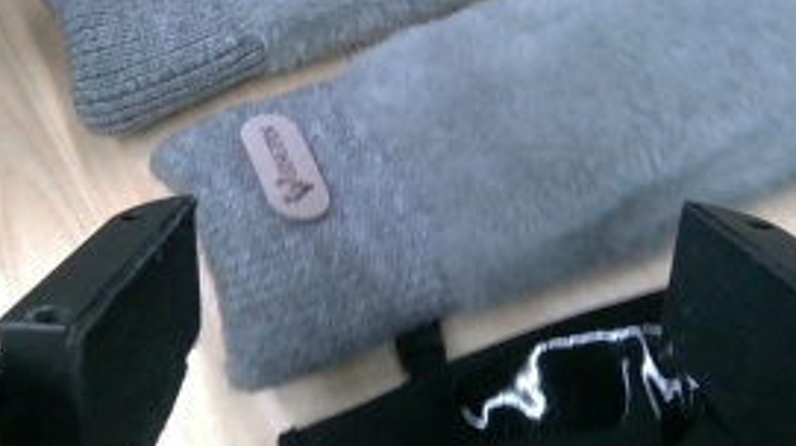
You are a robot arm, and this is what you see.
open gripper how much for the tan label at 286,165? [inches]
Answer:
0.6 inches
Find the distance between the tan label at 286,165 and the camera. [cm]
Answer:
16.9 centimeters
